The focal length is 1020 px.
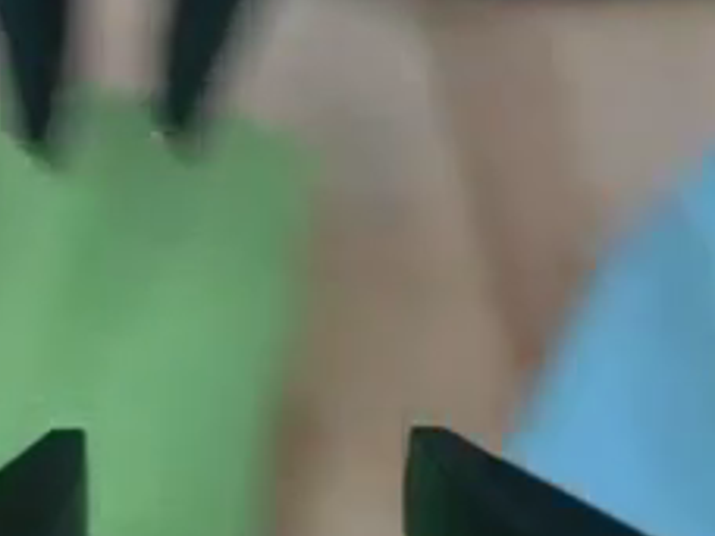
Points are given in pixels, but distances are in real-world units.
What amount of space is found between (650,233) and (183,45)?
98 millimetres

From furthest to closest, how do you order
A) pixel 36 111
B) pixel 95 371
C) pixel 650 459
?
pixel 95 371 > pixel 650 459 > pixel 36 111

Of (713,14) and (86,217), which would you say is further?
(713,14)

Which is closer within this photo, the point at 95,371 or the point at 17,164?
the point at 95,371

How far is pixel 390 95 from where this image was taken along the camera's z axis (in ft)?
0.782

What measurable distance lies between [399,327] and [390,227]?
0.97 inches

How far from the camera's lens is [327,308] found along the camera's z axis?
8.07 inches

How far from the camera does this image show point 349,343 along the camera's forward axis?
7.86 inches

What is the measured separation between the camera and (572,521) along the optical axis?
0.085 metres

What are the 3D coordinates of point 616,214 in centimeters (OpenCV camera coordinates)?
(4.9, -1.0, 21.4)

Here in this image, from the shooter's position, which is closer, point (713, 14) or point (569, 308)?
point (569, 308)

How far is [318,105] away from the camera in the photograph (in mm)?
239

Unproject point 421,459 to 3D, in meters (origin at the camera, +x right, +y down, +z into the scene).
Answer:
(0.006, 0.019, 0.102)

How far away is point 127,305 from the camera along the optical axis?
20.7 centimetres

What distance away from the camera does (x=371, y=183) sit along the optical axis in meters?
0.223

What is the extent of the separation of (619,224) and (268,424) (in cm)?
8.0

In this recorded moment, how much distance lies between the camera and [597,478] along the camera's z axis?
0.174 meters

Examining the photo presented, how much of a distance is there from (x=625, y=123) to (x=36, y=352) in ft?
0.435

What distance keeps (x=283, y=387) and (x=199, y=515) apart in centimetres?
3.0

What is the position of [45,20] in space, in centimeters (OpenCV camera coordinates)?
(-4.5, -3.6, 14.2)

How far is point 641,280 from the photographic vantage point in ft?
0.630

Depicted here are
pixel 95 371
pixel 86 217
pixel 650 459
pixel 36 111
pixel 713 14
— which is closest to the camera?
pixel 36 111

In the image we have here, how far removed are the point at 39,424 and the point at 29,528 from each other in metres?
0.122
